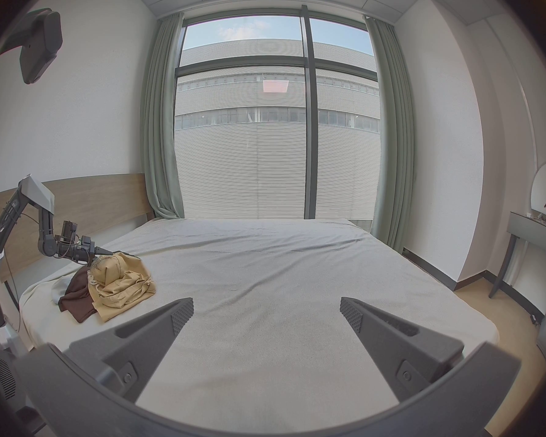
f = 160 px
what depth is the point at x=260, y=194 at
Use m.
1.555m.
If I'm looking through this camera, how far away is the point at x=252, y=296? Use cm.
49.5cm.
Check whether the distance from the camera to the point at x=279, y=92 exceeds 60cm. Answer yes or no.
Yes.
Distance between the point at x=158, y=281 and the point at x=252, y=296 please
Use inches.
15.5in.
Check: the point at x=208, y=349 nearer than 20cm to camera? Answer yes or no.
No.
